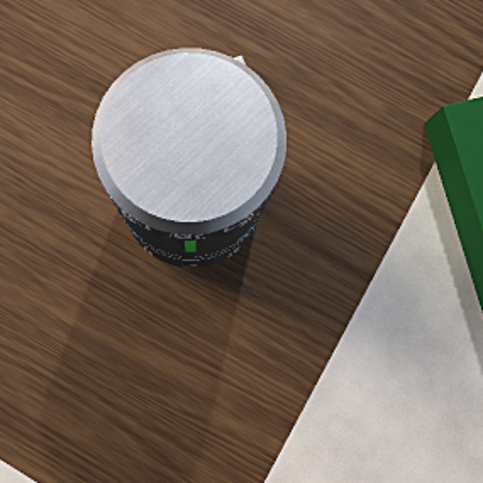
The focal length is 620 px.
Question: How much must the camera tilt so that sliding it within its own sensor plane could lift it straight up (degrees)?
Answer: 80 degrees.

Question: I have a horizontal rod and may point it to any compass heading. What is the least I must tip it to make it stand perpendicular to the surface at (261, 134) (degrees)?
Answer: 90 degrees.

